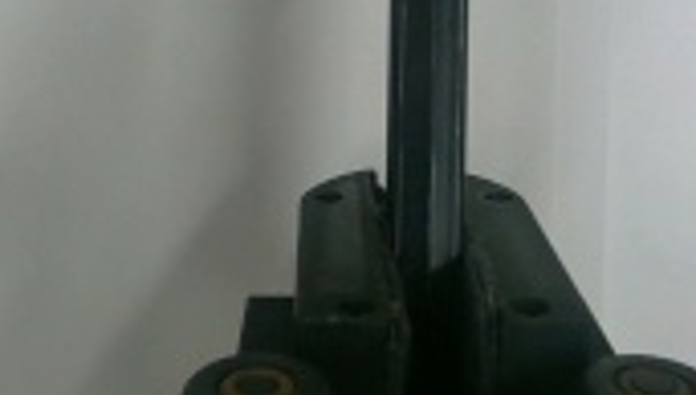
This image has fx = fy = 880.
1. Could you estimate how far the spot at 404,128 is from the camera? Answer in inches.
Approximately 3.6 inches.
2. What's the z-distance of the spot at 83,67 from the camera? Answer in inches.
Approximately 6.8 inches.
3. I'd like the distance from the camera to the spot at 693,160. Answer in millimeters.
Approximately 182 millimeters.
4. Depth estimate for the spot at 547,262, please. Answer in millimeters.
Approximately 89 millimeters.
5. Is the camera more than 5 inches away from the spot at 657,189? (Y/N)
Y.
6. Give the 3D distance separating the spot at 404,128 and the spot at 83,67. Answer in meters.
Approximately 0.103 meters.
